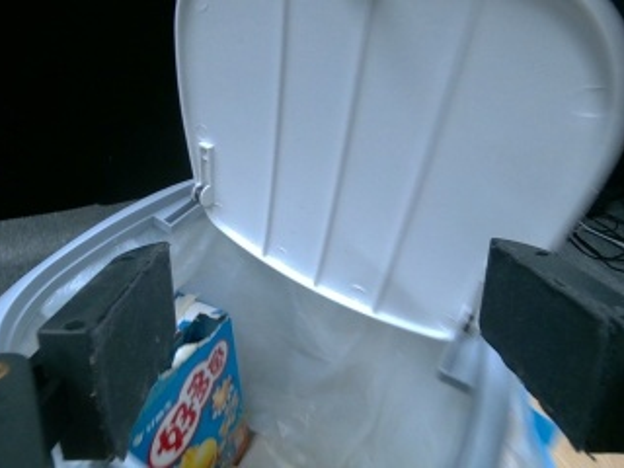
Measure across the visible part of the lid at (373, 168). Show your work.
Physical span: about 18.0 cm
Endpoints: (194, 168), (609, 168)
Span in the image = 609 - 194 = 415 px
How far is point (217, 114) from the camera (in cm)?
20.3
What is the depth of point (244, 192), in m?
0.218
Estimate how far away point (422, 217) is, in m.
0.174
